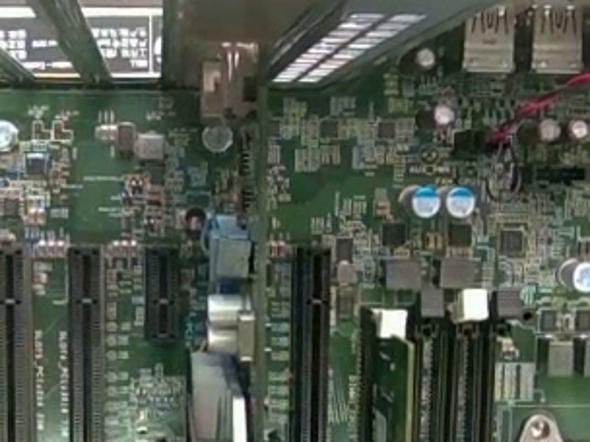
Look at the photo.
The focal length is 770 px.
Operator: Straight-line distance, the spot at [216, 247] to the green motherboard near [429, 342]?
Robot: The distance is about 8.7 centimeters.
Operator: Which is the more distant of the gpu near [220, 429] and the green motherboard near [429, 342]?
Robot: That's the green motherboard.
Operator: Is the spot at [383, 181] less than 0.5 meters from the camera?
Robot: yep
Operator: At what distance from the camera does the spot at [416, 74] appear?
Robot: 21.7 centimeters from the camera.
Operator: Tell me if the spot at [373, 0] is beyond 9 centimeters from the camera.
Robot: yep
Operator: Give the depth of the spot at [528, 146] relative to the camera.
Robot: 22.2 centimeters, roughly.
